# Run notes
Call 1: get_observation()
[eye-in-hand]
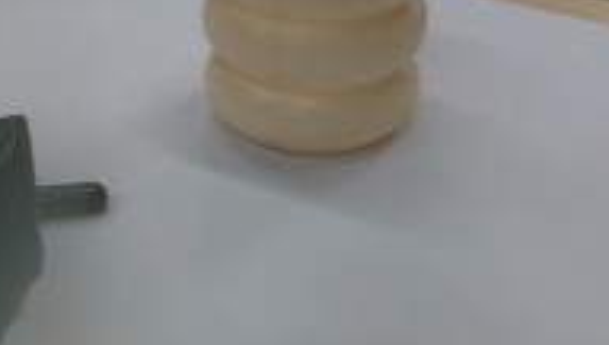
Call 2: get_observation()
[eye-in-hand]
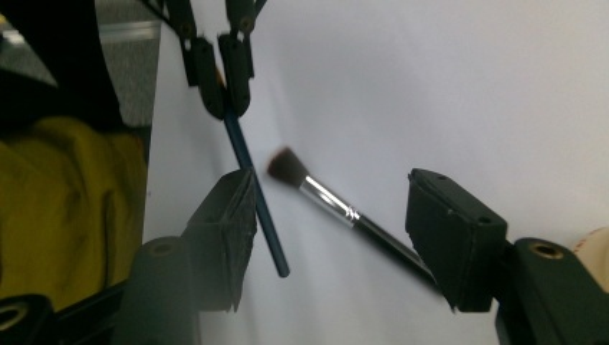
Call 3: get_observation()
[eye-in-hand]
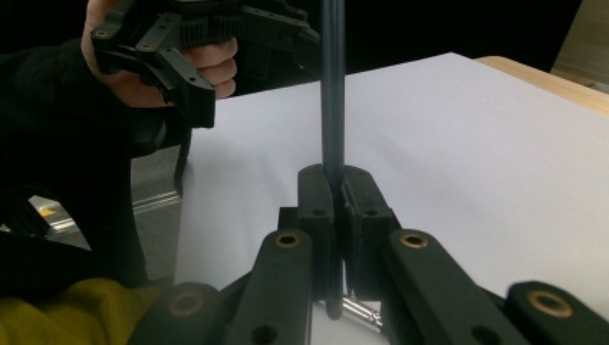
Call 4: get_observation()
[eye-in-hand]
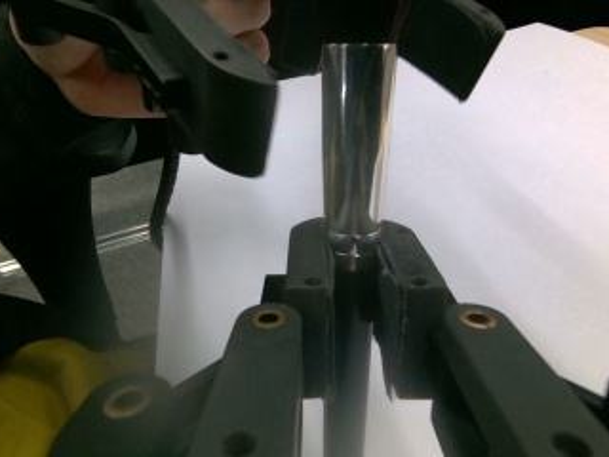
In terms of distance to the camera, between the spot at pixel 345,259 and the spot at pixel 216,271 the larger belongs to the spot at pixel 216,271.
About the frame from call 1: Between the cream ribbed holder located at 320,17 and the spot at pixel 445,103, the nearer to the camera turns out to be the cream ribbed holder located at 320,17.
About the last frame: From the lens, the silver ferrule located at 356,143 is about 8.2 cm away.
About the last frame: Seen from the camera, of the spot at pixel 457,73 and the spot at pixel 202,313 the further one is the spot at pixel 202,313.
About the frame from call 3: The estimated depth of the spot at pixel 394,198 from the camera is 30.1 cm.
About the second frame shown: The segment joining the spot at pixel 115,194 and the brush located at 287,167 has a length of 16.4 cm.
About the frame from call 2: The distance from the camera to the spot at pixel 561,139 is 26.1 cm.
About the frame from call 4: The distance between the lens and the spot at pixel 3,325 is 31.7 cm.
